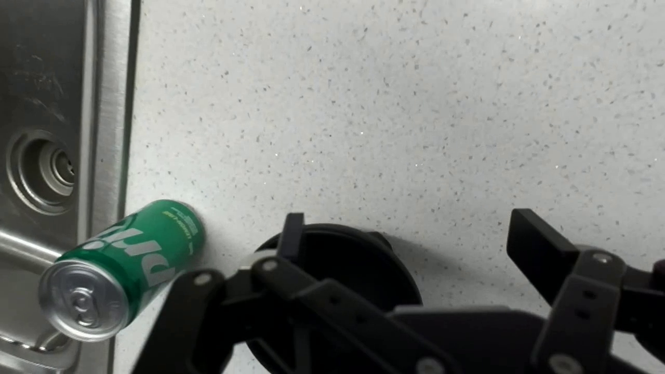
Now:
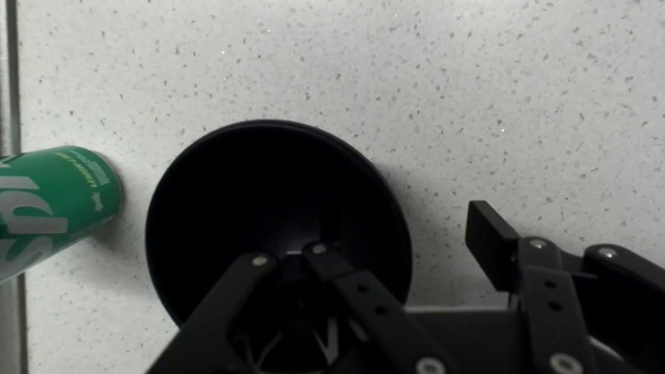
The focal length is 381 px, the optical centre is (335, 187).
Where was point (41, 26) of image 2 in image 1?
[153, 106]
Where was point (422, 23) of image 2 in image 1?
[448, 145]
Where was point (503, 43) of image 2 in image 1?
[507, 168]
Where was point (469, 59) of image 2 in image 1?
[480, 177]
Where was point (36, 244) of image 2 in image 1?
[159, 290]
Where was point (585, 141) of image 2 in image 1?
hidden
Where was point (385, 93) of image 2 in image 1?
[413, 191]
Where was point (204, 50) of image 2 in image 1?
[278, 141]
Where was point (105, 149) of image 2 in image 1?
[193, 202]
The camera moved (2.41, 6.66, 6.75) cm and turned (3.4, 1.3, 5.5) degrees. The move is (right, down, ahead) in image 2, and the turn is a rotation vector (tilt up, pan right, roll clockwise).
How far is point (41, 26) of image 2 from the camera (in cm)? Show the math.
Match in image 1: (153, 106)
Lens distortion: small
Without the rotation = (153, 106) rotated by (-3.4, -1.3, -5.5) degrees = (138, 147)
Shift in y = 147 - 26 = 121 px
Pixels from centre = 147 - 187 = -40 px
Depth = (focal length · move down - pixels from centre · move ahead) / shift = (381 · 6.66 - (-40) · 6.75) / 121 = (2537.46 - (-270)) / 121 = 2807.46 / 121 = 23.2 cm
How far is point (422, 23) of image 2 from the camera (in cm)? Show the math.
Match in image 1: (448, 145)
Lens distortion: small
Without the rotation = (448, 145) rotated by (-3.4, -1.3, -5.5) degrees = (435, 158)
Shift in y = 158 - 23 = 135 px
Pixels from centre = 158 - 187 = -29 px
Depth = (focal length · move down - pixels from centre · move ahead) / shift = (381 · 6.66 - (-29) · 6.75) / 135 = (2537.46 - (-195.75)) / 135 = 2733.21 / 135 = 20.2 cm
